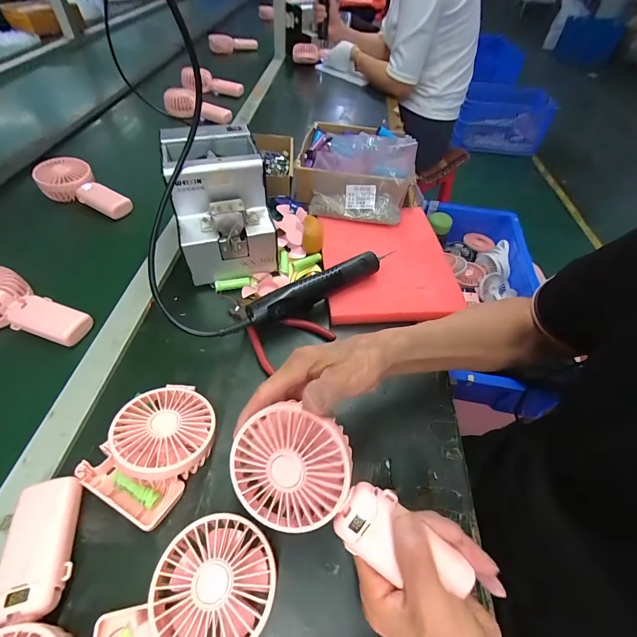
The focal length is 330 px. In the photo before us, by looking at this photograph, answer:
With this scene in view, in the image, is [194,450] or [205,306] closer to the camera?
[194,450]

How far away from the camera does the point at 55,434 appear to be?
33.6 centimetres

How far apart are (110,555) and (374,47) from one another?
1.446 m

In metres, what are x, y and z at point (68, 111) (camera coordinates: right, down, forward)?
(-0.932, -0.772, 1.233)

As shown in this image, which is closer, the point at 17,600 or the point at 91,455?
the point at 17,600

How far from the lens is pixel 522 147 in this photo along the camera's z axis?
186.7cm

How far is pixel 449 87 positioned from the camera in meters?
0.929

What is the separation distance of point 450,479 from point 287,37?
1.380 m

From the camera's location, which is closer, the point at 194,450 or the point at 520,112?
the point at 194,450

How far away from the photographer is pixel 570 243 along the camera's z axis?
1.429m

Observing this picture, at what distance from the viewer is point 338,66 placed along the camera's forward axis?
41.50 inches

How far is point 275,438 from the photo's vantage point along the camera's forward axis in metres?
0.241

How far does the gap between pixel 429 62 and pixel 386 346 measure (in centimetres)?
96.2

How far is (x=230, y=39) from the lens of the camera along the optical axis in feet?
3.613

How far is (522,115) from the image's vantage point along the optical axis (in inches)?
74.32

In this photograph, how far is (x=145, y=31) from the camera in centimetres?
118.6

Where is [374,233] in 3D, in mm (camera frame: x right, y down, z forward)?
(88, -132, 517)

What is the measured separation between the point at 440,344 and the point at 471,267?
0.630 m

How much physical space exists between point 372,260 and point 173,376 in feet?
0.974

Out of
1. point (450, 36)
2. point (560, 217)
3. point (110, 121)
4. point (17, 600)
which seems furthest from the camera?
point (560, 217)

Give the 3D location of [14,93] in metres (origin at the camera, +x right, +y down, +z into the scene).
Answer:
(-1.036, -0.770, 1.131)

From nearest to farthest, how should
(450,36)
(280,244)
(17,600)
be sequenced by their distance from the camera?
(17,600), (280,244), (450,36)

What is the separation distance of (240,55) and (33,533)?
1.439 m
